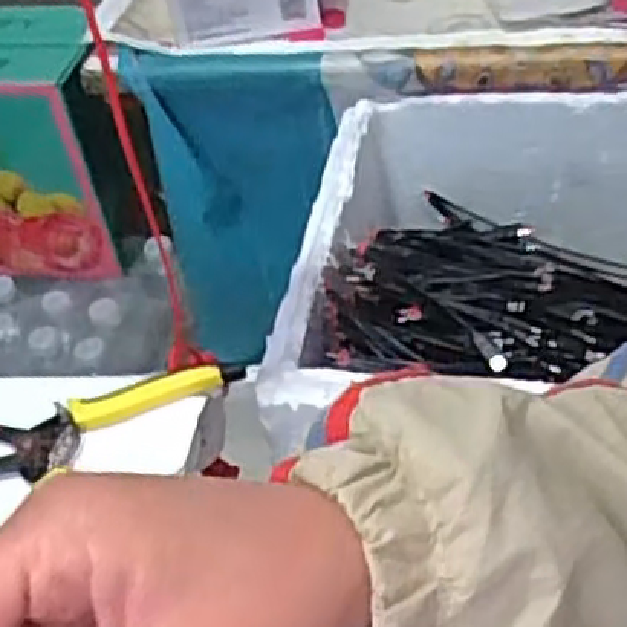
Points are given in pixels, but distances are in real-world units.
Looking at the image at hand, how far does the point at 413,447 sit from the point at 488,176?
62.9cm

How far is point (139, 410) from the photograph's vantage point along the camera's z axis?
61.9cm

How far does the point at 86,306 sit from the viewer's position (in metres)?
1.17

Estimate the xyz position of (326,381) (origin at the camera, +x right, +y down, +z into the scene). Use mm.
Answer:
(8, 41, 640)

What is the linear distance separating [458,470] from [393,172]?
0.64 metres

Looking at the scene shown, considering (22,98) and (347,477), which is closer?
(347,477)

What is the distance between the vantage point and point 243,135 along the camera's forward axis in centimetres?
91.7

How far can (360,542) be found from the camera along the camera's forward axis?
0.27 m

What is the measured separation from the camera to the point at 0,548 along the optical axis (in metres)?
0.24

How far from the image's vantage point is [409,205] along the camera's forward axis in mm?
911

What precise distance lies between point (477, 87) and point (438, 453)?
0.62 meters

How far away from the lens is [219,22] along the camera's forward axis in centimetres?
88.4

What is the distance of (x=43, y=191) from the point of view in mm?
1120

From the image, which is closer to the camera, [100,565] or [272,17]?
[100,565]

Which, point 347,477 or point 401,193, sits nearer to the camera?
point 347,477

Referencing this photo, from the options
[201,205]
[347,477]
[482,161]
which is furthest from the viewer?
[201,205]

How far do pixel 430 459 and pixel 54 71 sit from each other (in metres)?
0.85

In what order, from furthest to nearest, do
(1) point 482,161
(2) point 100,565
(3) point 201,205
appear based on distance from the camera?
(3) point 201,205 → (1) point 482,161 → (2) point 100,565

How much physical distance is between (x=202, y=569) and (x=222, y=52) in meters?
0.70

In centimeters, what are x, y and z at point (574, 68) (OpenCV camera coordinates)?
(19.9, -18.5, 82.2)

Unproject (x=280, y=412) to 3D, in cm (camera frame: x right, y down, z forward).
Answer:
(-2.0, 6.0, 64.5)

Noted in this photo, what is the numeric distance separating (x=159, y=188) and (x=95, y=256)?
0.23 m

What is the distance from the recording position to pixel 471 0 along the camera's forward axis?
2.910 ft
